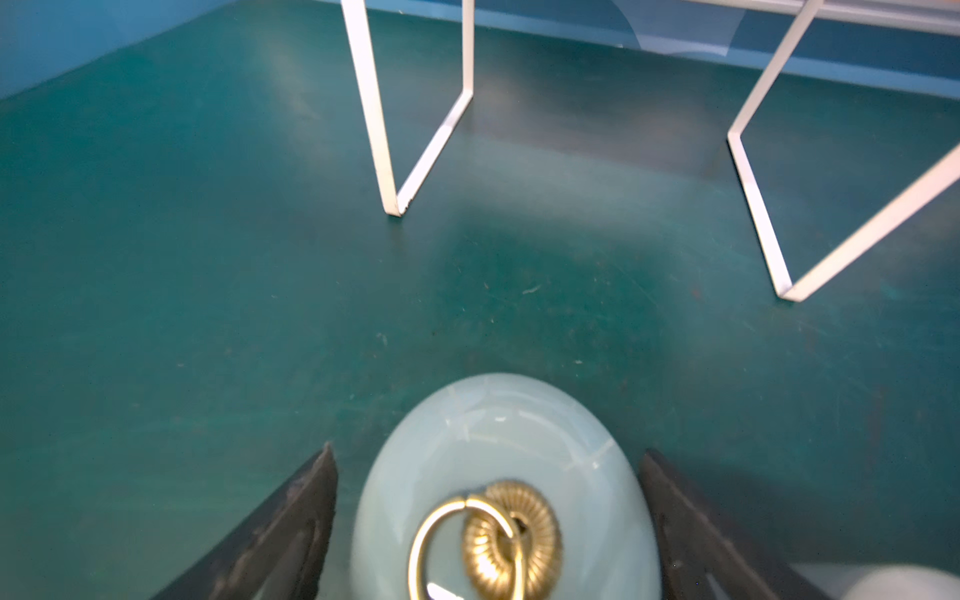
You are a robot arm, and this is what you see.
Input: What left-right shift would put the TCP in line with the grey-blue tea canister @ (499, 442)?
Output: Around 0.4 centimetres to the right.
